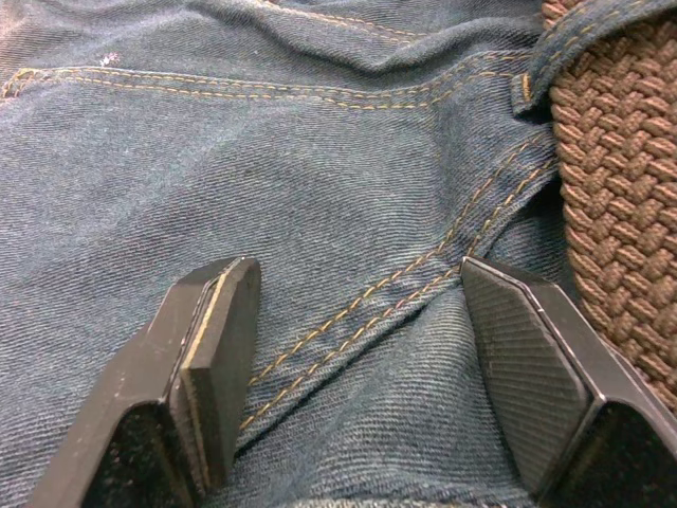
Input: which is nearer, point [269, 174] or point [545, 450]
Output: Point [545, 450].
Input: What's the difference between how far point [18, 73] is and how far point [472, 160] is from the camera in cm? No need to be exact. Spell it out.
Output: Five centimetres.
Input: Say the depth of point [454, 230]. Answer in cm. No need to be exact. Spell it out.
Output: Ten centimetres.
Input: Can you tell if point [582, 191] is more than 20 centimetres away from the camera? True or false?
Output: False.
Input: Depth estimate for point [496, 382], please. Answer in cm. No need to be exact. Spell it out.
Output: Eight centimetres.
